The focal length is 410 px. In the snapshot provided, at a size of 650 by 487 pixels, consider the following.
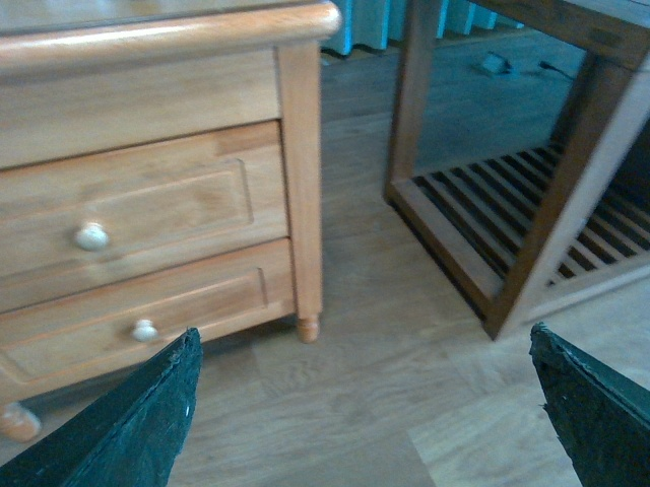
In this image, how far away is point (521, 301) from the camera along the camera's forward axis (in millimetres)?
583

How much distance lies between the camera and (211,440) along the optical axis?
55.7cm

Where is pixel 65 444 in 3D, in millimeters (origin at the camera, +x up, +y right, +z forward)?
(-30, -40, 61)

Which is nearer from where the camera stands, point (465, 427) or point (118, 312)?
point (118, 312)

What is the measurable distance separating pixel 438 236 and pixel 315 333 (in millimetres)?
294

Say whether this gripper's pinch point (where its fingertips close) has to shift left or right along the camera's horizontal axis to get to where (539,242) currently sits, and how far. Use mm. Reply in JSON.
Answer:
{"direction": "right", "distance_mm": 262}

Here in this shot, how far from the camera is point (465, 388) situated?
2.007ft

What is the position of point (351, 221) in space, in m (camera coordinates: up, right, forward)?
(0.058, 0.055, 0.868)

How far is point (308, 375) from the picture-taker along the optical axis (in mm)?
627

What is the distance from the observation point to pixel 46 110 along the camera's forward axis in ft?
0.952

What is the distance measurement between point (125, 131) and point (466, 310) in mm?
598

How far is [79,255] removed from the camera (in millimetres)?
380

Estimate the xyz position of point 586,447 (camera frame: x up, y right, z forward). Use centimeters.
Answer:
(-4.0, 5.3, 8.1)

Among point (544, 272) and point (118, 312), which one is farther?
point (544, 272)

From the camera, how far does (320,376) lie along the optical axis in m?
0.626

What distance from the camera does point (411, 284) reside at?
29.58 inches

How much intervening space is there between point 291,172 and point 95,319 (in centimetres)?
27.1

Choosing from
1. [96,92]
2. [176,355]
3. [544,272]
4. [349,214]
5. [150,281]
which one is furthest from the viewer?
[349,214]

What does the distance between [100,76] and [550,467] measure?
67.0 cm

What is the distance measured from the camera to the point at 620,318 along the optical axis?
2.292ft

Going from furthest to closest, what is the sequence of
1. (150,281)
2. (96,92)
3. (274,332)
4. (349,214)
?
(349,214)
(274,332)
(150,281)
(96,92)

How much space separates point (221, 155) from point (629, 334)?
2.359ft

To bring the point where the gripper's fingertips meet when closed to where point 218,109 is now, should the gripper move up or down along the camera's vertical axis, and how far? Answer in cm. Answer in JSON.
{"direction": "up", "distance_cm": 14.0}

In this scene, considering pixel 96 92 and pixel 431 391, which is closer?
pixel 96 92

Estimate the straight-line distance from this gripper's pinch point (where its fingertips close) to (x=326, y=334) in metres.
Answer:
0.590

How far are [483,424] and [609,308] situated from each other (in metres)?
0.342

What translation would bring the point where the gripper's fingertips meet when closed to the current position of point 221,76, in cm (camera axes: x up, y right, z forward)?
(16.0, -9.1, 22.0)
